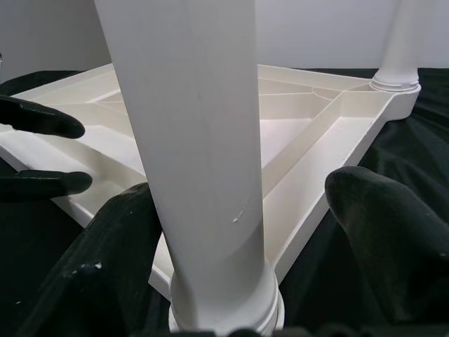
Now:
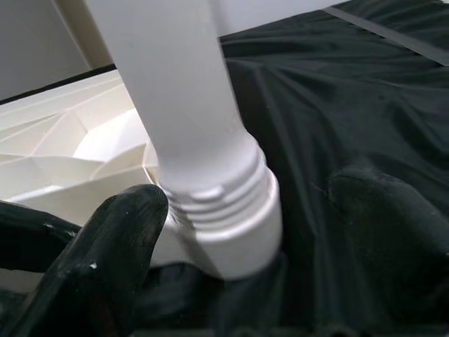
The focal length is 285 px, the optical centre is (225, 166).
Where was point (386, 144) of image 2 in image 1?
out of view
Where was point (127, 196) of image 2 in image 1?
on the gripper
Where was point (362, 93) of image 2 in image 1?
out of view
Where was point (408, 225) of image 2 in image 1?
on the gripper
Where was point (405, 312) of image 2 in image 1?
on the gripper
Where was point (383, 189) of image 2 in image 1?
on the gripper
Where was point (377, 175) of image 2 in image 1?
on the gripper
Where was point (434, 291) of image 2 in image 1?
on the gripper
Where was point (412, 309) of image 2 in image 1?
on the gripper
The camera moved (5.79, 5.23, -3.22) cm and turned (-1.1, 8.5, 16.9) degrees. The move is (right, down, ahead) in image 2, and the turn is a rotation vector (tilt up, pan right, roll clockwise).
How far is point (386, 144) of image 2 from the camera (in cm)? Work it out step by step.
In image 1: out of view, so can't triangulate
Depth ≈ 17.9 cm
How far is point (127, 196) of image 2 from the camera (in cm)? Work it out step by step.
In image 1: it moves with the camera, so can't triangulate
Depth ≈ 8.2 cm
